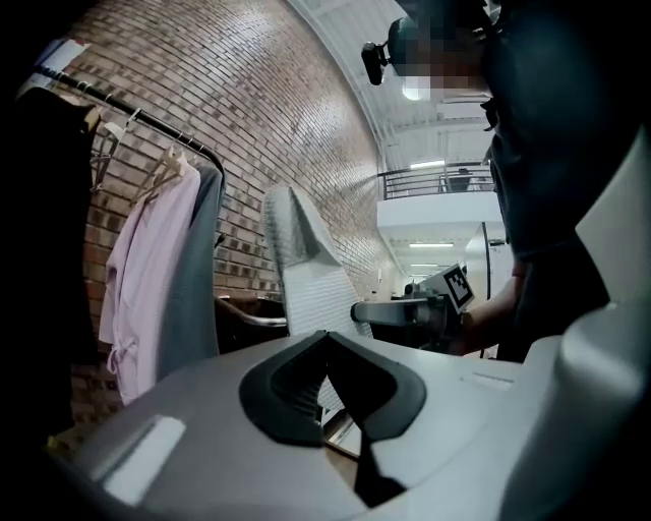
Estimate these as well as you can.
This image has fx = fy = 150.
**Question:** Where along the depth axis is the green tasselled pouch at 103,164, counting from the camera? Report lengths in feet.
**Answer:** I can't answer that: there isn't a green tasselled pouch in the photo.

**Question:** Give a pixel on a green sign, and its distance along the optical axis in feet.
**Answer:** This photo doesn't show any green sign.

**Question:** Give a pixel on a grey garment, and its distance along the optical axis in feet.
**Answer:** 193,285, 0.6 feet

